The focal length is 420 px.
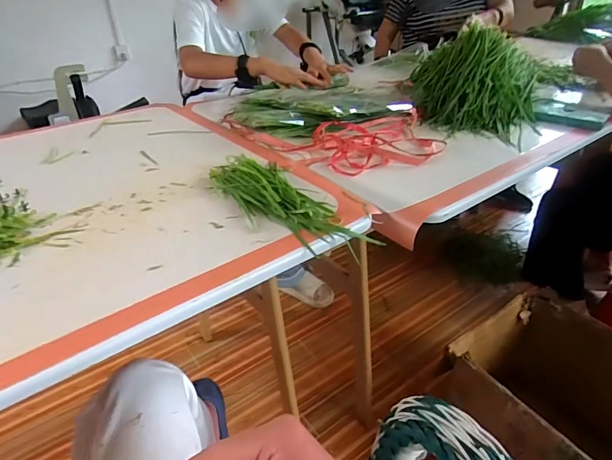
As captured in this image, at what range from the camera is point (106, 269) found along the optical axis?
20.56 inches

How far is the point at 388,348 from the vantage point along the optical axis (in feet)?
4.317

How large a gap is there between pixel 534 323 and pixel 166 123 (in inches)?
40.15

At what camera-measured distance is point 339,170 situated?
0.716m

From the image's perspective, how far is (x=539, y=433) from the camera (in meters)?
0.778

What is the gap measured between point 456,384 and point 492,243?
91.9 cm

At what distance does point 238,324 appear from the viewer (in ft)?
4.583

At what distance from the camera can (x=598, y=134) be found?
868 millimetres

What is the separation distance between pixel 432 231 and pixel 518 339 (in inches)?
26.45

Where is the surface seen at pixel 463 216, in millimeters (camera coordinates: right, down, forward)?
(743, -62, 1989)

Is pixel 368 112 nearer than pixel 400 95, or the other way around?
pixel 368 112

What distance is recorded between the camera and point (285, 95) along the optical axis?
95.1 centimetres

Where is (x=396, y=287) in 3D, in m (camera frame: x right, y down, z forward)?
(0.324, 0.208, 1.520)

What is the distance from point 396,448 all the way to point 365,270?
42.2 cm

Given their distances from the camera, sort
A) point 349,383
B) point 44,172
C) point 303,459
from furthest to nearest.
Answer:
point 349,383
point 44,172
point 303,459

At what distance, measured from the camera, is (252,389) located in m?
1.189

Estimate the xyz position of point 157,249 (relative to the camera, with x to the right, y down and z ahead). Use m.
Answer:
(-0.193, 0.025, 0.550)

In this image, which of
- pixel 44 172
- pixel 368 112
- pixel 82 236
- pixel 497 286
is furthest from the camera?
pixel 497 286

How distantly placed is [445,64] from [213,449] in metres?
0.985

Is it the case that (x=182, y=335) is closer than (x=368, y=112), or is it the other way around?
(x=368, y=112)

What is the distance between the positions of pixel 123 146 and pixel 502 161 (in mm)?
734

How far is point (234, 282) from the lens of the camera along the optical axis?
49.6 cm
